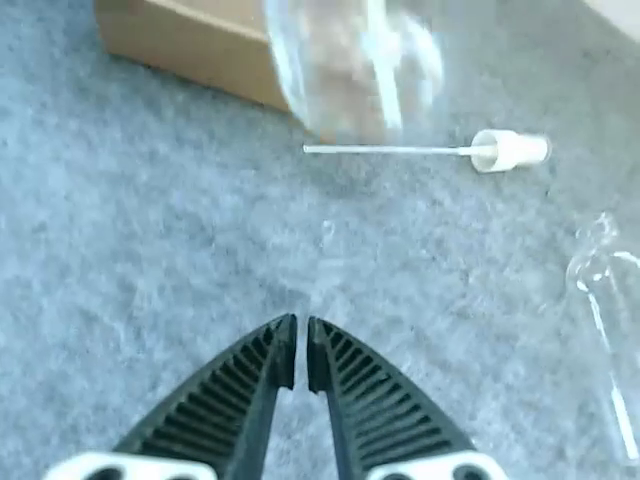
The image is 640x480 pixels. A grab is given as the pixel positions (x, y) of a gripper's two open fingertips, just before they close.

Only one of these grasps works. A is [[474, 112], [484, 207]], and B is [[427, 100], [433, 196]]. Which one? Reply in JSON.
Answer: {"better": "A", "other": "misses"}

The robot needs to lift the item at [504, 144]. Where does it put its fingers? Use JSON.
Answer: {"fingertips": [[480, 115], [524, 209]]}

